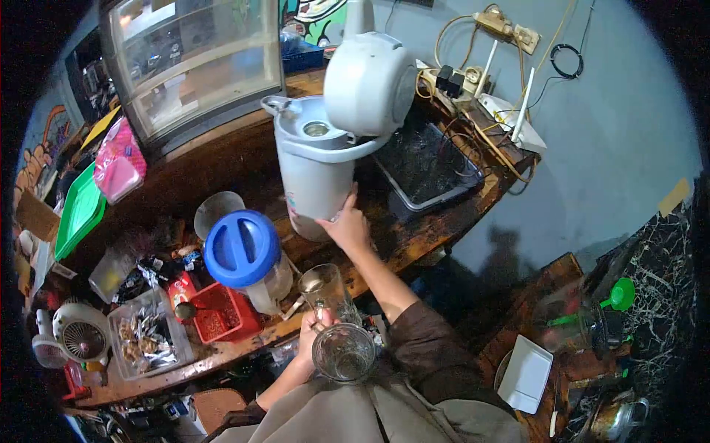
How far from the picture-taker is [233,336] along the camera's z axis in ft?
1.39

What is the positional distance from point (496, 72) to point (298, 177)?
656mm

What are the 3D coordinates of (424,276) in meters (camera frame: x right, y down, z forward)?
(0.378, 0.286, 1.301)

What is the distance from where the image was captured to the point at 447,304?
4.053 ft

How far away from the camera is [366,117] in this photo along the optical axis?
23.0 centimetres

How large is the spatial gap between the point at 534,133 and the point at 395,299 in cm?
57.1

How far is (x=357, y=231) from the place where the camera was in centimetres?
45.5

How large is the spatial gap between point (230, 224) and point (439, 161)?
584 mm

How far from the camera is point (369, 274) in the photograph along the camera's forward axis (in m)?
0.41

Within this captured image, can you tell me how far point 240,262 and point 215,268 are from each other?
0.152ft

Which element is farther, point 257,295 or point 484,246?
point 484,246

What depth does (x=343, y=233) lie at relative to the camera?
46.1 centimetres

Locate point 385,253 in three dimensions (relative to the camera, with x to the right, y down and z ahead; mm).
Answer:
(67, 67, 612)

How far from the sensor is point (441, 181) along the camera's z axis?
24.14 inches

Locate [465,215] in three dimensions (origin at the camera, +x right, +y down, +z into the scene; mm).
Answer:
(359, -45, 727)

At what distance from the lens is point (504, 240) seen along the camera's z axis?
830 mm

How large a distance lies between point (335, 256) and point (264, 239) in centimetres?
25.1

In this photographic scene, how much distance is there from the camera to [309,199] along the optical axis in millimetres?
441

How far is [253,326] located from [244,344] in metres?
0.05
